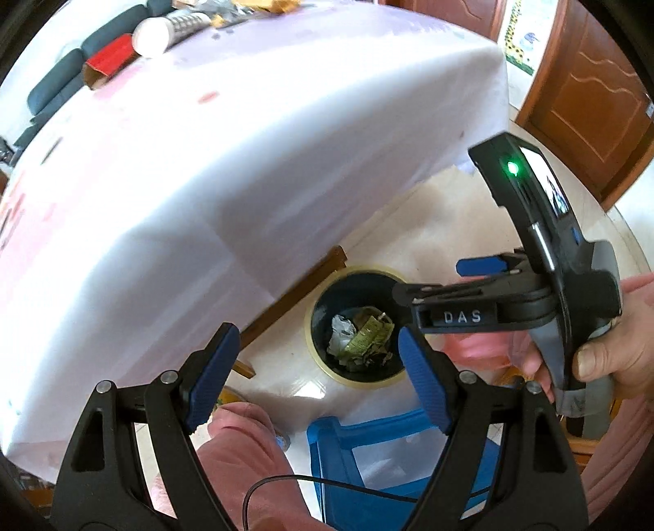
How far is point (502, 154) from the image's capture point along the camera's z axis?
0.10 metres

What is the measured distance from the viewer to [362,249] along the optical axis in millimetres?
845

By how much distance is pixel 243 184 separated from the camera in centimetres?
9.2

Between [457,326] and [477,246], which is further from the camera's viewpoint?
[477,246]

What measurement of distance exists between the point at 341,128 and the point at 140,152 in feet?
0.34

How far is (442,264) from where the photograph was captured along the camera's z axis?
80.0 cm

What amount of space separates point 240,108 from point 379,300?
607mm

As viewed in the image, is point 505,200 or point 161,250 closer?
point 161,250

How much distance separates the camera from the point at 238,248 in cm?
11.3

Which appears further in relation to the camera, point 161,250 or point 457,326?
point 457,326

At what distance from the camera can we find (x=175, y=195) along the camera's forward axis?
0.08 metres

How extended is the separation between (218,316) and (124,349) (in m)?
0.06

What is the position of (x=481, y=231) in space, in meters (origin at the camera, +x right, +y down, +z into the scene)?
(0.620, -0.107, 0.835)

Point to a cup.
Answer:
[171,30]

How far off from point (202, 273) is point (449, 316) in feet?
0.44

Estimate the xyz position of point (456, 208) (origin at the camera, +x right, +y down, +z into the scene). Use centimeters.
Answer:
(53.6, -20.2, 88.5)

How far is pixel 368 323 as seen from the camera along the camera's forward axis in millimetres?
649

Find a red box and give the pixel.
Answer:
[108, 61]

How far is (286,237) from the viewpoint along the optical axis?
5.32 inches
